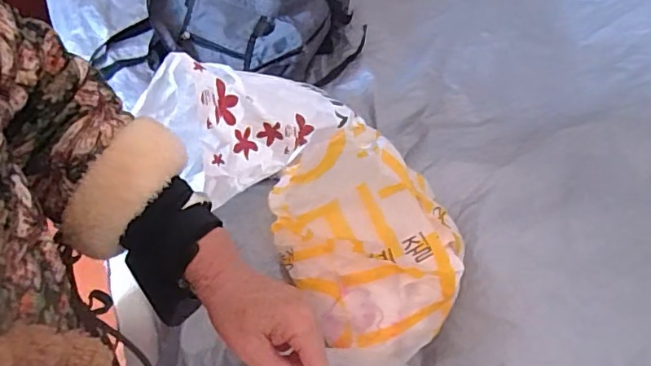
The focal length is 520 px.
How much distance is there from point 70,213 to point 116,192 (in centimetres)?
3.6

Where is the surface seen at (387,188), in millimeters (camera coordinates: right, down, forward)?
(69, 6, 578)

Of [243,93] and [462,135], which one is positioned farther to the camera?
[462,135]

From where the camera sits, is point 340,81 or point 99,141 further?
point 340,81

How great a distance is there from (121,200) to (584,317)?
1.794ft

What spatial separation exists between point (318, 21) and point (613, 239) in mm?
571

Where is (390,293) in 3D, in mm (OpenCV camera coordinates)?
(73, 124, 579)

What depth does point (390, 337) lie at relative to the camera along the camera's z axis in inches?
22.40

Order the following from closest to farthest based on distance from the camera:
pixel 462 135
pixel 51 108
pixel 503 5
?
pixel 51 108 → pixel 462 135 → pixel 503 5

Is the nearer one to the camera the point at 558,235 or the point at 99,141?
the point at 99,141

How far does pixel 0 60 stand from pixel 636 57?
1068 mm

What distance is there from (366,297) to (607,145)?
1.682 ft

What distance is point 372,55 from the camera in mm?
977

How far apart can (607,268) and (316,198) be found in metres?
0.396

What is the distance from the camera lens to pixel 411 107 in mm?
906

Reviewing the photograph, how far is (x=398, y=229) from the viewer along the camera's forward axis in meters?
0.572

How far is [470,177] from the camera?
76.9cm

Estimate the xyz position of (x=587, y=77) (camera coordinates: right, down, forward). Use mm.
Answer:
(510, -206, 1005)

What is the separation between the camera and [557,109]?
3.080ft

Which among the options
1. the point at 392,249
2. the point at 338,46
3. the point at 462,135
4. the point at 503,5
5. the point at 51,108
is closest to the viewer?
the point at 51,108

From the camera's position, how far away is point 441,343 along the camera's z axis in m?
0.666

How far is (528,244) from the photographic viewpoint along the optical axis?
69.6 cm

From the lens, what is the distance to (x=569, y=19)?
1117 millimetres
